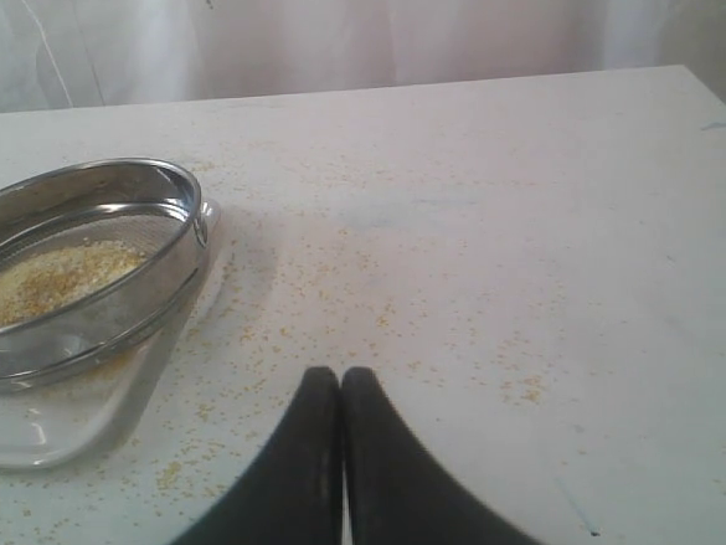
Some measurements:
> Distance of the sieve at (62, 266) from the lens, in m? Just the number.
0.430
> How far should you strafe to line up with the sieve at (62, 266), in m? Just the number. Use signs: + is right.
-0.183
